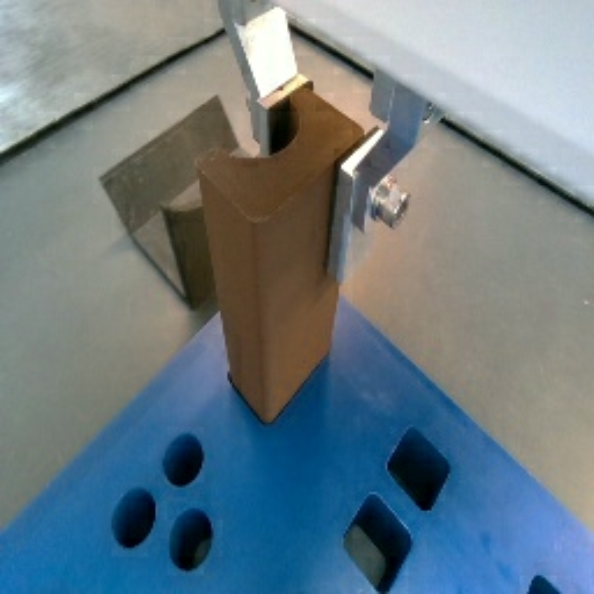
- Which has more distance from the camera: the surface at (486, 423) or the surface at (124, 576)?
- the surface at (486, 423)
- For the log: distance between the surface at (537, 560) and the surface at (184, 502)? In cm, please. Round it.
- 15 cm
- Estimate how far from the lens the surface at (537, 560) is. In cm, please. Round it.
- 15 cm
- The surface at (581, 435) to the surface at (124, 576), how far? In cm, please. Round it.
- 27 cm
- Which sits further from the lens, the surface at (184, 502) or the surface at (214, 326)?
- the surface at (214, 326)
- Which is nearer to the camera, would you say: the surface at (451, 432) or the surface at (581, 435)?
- the surface at (451, 432)
